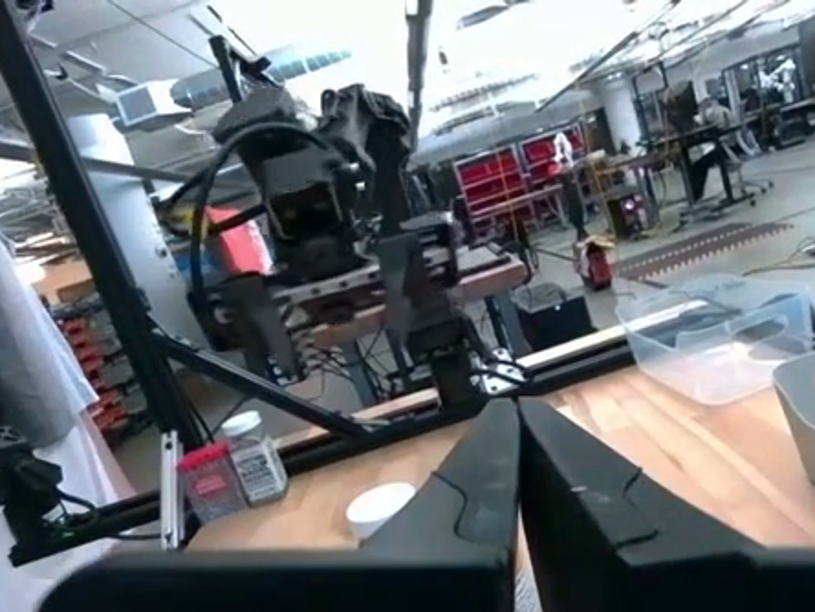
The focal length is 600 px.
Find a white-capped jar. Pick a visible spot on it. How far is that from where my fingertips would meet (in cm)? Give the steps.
Where the fingertips would meet: at (510, 431), depth ≈ 10.9 cm
White-capped jar: at (259, 466), depth ≈ 70.4 cm
Ahead = object depth − fingertip depth = 70.4 − 10.9 = 59.5 cm
Right of the fingertips ≈ -23.8 cm
Down from the fingertips ≈ 14.3 cm
Straight-line distance = √(ahead² + right² + down²) = √(59.5² + (-23.8)² + 14.3²) = 65.7 cm
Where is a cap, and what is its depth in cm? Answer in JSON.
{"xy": [239, 424], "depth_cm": 69.6}
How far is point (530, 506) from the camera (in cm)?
9.2
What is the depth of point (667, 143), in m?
5.506
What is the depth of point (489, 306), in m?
2.333
